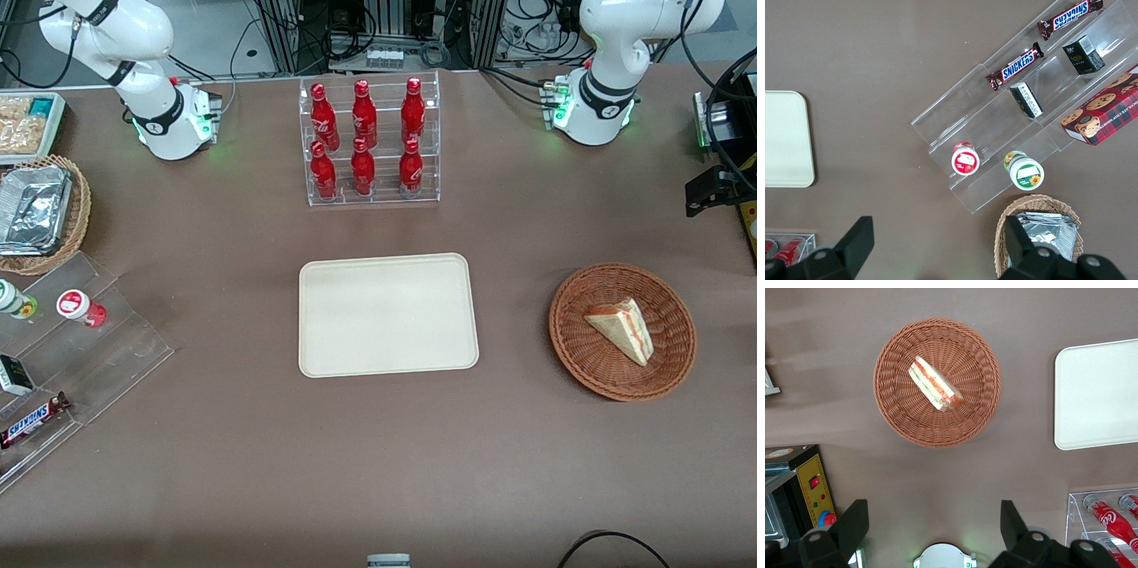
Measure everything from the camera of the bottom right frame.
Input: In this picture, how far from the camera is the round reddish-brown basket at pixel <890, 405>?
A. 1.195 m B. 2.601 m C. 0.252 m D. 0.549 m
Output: D. 0.549 m
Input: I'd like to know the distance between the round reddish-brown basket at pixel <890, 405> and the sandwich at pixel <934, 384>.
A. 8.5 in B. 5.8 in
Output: B. 5.8 in
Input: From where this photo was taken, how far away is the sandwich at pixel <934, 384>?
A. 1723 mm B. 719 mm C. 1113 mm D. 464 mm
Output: D. 464 mm
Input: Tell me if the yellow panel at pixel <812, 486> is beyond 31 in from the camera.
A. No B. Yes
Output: A. No
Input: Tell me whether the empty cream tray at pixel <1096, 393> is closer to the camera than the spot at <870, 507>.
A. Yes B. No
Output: A. Yes
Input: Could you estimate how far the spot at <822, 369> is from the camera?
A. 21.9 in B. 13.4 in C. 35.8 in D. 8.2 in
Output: A. 21.9 in
